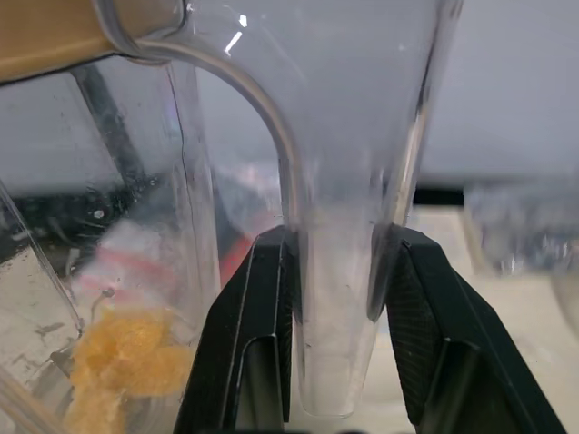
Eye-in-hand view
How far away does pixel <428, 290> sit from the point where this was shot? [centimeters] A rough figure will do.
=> 7 centimeters
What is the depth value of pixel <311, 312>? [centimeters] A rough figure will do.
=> 9 centimeters
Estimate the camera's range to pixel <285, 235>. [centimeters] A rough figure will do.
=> 8 centimeters
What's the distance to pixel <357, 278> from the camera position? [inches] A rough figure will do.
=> 3 inches
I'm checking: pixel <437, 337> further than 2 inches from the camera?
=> yes
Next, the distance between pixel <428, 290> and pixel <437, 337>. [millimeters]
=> 10 millimeters
